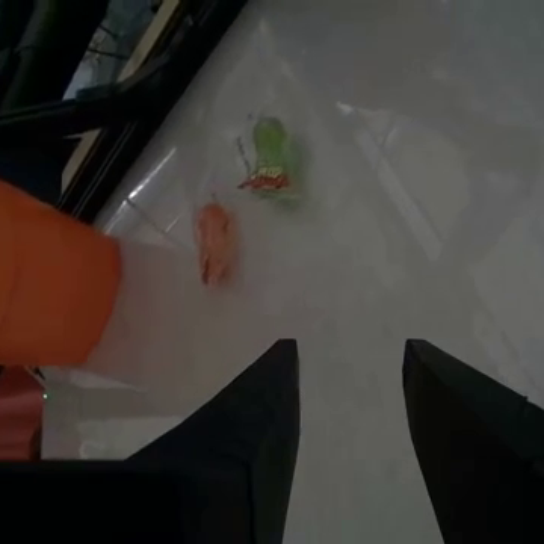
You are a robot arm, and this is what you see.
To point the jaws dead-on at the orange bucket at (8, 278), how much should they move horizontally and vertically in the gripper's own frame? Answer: The gripper should go 19.0 centimeters to the left and 4.8 centimeters down.
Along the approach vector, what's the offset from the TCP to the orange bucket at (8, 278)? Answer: Around 17.4 centimeters forward.
